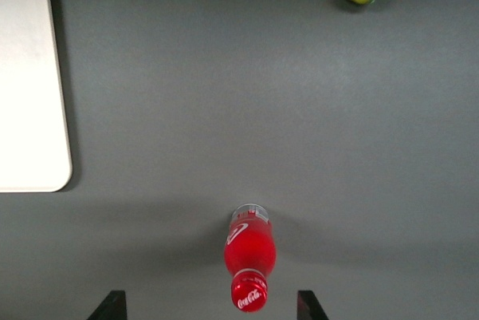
In this photo, the way the bottle seen at <249, 255> must go, left or right, to reach the tray seen at <13, 96> is left.
In this shot, the vertical image direction of the bottle seen at <249, 255> with respect to the tray seen at <13, 96> is down.
